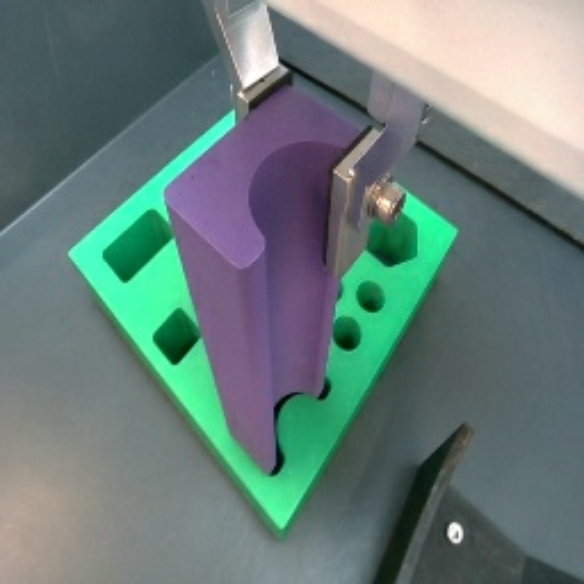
Which one is closer up, the surface at [553, 550] or the surface at [404, 560]?
The surface at [404, 560]
Camera distance of the surface at [393, 334], in inches? Round it.
10 inches
Please determine whether the surface at [238, 71] is closer to the camera than the surface at [69, 553]. Yes or no?
Yes
In this image, is the surface at [318, 370] over 4.5 inches away from the camera? Yes or no?
Yes
Compute the norm of the vector from the surface at [238, 71] to the surface at [553, 550]. Give it in inches. Round it.
12 inches
How far does the camera sit from the surface at [528, 525], in inches? Round it.
10 inches
